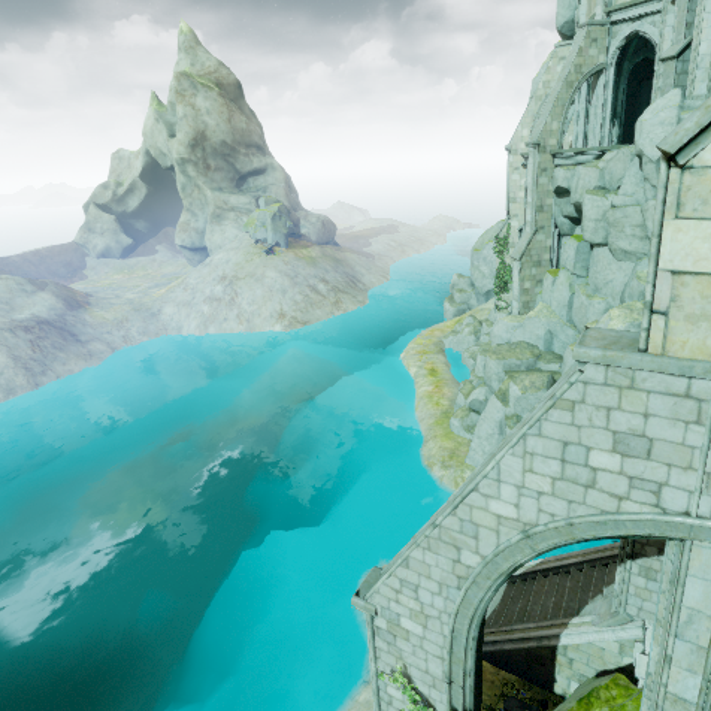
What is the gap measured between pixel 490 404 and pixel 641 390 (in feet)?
58.1

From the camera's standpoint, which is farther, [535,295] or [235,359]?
[235,359]

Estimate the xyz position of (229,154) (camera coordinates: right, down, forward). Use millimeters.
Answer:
(-16174, -25974, 60002)

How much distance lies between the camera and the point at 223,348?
47.5 m

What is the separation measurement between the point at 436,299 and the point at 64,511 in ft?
144

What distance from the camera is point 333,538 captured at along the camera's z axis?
70.9ft

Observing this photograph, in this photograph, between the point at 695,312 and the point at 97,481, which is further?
the point at 97,481

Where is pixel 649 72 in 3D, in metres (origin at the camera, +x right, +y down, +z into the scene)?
(21.07, -20.36, 32.10)

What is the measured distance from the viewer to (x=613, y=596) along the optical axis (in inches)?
475

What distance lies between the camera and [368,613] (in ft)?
32.5

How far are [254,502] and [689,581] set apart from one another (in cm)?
2663

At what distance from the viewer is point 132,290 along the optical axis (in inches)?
2279

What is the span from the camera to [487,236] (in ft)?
143

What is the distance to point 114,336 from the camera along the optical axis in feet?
153

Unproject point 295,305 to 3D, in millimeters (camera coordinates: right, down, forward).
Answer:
(-6225, -5372, 49483)

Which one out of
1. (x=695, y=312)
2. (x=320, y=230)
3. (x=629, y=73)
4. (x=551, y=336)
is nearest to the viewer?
(x=695, y=312)

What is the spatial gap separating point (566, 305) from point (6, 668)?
33.3 meters

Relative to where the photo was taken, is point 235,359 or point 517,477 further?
point 235,359

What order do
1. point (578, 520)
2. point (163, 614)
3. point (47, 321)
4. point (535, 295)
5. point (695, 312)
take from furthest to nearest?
point (47, 321), point (535, 295), point (163, 614), point (578, 520), point (695, 312)

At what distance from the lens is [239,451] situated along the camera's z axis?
118 ft

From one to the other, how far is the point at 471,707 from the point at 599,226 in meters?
21.1

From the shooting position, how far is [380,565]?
64.2ft

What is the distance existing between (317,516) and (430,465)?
22.9ft
